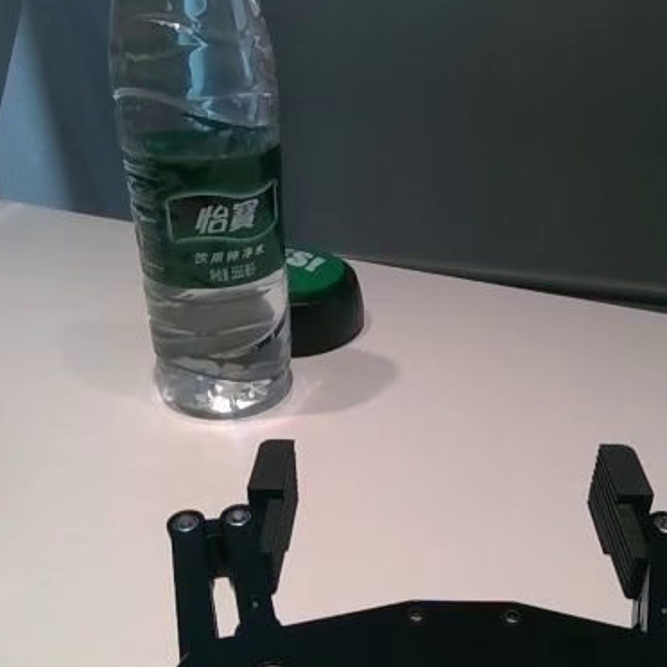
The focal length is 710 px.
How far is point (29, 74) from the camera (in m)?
0.646
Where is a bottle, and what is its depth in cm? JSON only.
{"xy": [192, 61], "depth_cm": 23.5}
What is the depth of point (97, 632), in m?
0.218
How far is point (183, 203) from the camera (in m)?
0.257
